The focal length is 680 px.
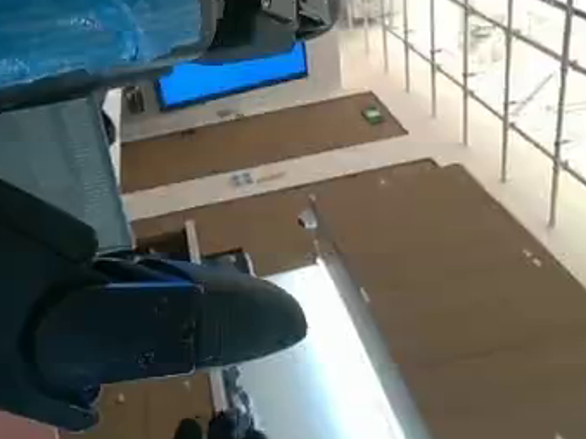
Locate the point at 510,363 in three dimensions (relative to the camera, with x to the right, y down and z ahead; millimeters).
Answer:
(884, 590, 2900)

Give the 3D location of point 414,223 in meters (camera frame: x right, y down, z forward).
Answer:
(0.629, 0.020, 3.678)

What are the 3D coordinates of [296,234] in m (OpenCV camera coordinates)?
(0.010, 0.077, 3.698)

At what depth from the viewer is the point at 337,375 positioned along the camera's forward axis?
9.840 ft

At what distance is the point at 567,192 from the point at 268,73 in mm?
2809

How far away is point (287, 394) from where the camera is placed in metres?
2.946

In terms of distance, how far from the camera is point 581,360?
2.889 meters

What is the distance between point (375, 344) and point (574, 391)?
0.790m

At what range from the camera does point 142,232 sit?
3.763 meters

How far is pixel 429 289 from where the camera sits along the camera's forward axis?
327.3 cm

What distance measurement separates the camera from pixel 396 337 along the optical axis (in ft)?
10.027

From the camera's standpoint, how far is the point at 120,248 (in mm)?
1146

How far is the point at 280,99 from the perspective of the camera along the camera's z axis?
4970 mm

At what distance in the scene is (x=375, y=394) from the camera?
2911 mm
